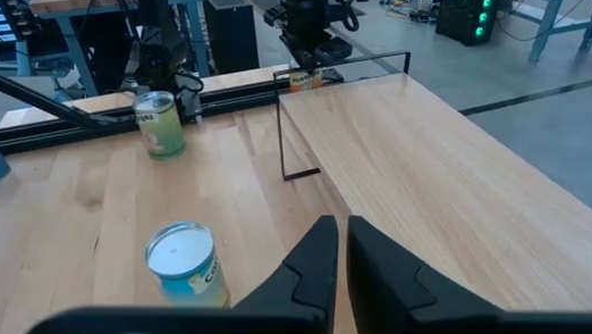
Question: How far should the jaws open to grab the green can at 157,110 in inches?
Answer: 2.4in

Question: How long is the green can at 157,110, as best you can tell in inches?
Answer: 4.5in

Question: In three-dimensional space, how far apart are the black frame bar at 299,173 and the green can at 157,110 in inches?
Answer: 9.9in

